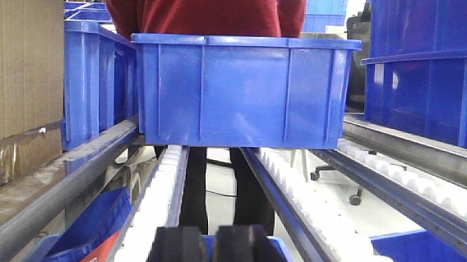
the blue plastic bin estimated length = 331 mm
width (the blue plastic bin) = 172 mm
